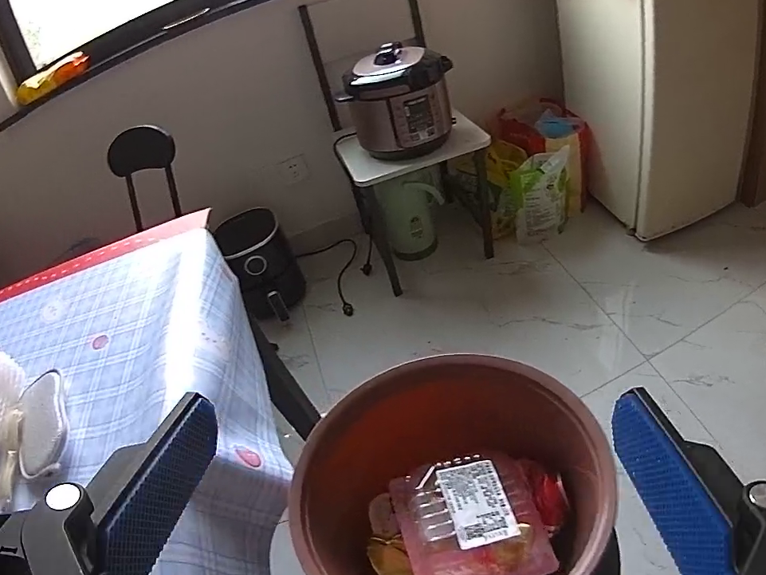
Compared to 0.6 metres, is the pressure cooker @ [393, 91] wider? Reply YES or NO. NO
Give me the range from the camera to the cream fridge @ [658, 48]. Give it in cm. Close to 104.3 centimetres.
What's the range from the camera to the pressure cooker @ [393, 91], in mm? Roughly 1148 millimetres from the viewpoint.
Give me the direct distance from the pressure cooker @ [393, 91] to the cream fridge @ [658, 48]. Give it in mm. My estimate is 685 millimetres.
